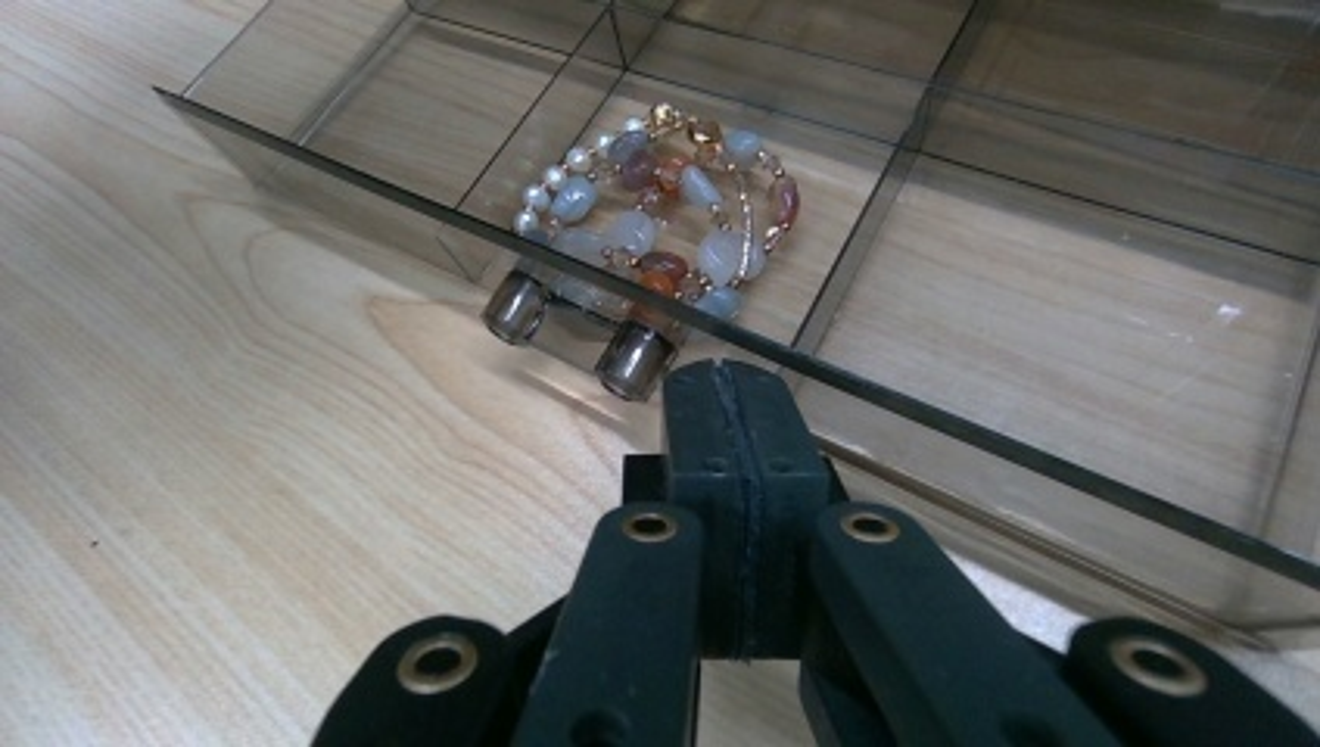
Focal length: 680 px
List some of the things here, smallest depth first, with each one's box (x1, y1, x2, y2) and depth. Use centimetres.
- beaded bracelet: [483, 103, 800, 398], 12.4 cm
- clear plastic organizer tray: [165, 0, 1320, 641], 12.6 cm

